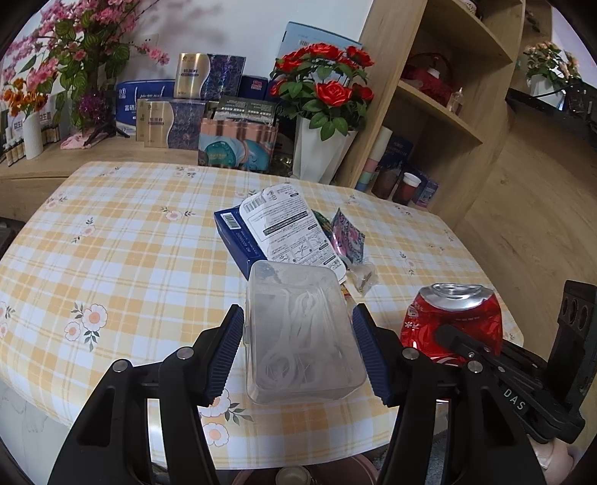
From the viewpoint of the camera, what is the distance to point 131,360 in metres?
0.18

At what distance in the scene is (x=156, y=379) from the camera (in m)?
0.06

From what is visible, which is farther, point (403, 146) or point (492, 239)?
point (403, 146)

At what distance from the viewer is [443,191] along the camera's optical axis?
77.5 cm

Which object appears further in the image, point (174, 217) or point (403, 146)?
point (403, 146)

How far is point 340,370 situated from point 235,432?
0.16 m

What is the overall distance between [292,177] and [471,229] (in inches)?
28.04

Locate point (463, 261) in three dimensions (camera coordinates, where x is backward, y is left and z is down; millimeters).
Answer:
(-560, -483, 54)

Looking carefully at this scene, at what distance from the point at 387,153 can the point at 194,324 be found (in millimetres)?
927

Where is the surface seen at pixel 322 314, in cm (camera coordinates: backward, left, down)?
(-12.9, -1.4, 4.1)

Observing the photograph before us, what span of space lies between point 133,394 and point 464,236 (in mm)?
1019

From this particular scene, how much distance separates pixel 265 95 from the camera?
2.194 ft

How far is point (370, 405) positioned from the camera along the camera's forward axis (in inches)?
8.55

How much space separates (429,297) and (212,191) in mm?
436

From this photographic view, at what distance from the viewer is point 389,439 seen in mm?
193

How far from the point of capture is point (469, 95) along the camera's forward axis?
0.58 meters

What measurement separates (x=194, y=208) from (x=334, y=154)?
400 millimetres

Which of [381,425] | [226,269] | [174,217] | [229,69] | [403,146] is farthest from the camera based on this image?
[403,146]

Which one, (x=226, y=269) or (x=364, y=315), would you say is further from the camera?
(x=226, y=269)

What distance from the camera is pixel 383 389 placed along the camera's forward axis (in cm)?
6.3

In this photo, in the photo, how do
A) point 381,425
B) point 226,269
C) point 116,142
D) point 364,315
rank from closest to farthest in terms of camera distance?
point 364,315, point 381,425, point 226,269, point 116,142

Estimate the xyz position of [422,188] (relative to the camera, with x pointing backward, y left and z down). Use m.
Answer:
(-0.805, -0.481, -0.213)

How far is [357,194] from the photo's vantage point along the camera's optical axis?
64.7 centimetres
